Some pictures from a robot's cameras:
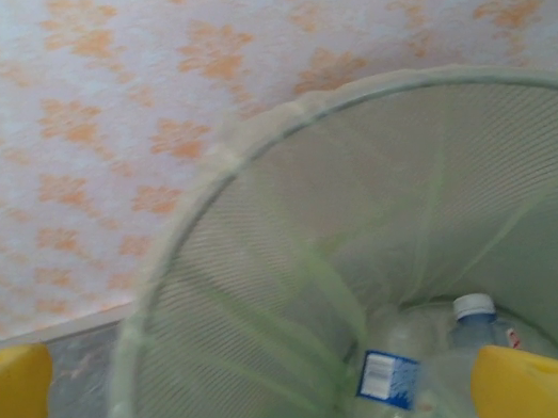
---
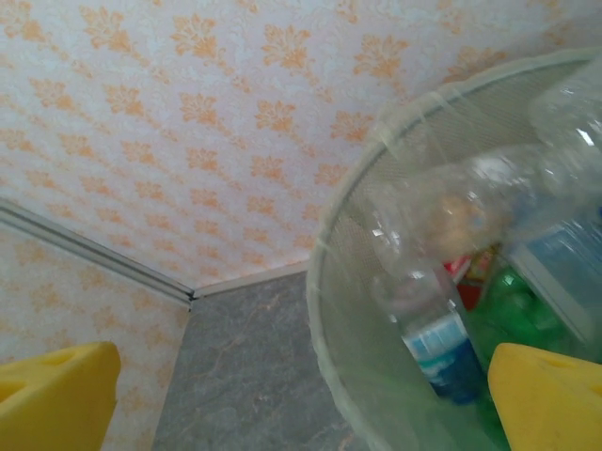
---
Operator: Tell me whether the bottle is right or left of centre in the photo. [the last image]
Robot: Right
